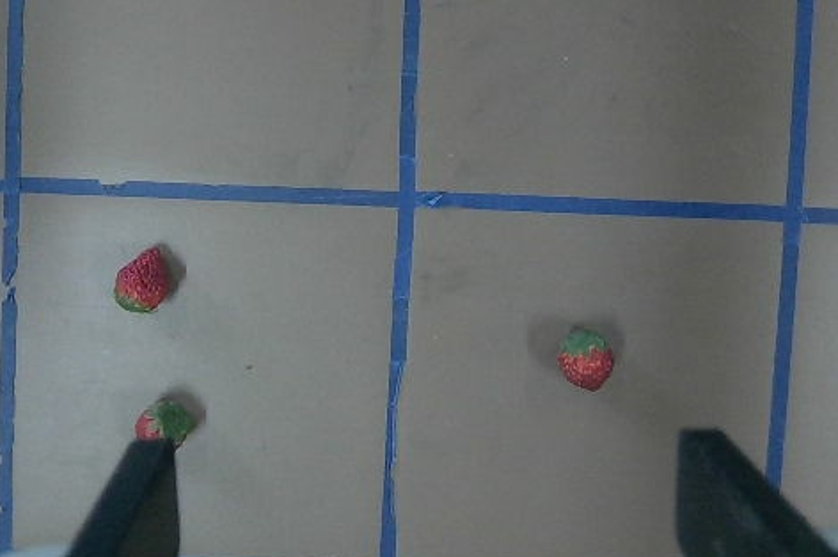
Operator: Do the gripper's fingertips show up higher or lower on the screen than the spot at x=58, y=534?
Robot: Higher.
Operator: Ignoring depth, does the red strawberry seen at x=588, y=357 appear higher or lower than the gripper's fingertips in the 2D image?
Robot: Higher.
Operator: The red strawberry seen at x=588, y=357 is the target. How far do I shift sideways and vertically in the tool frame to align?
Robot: 4.6 inches to the right, then 3.6 inches down.
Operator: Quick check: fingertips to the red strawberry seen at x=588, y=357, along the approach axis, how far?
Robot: Approx. 12.3 inches.
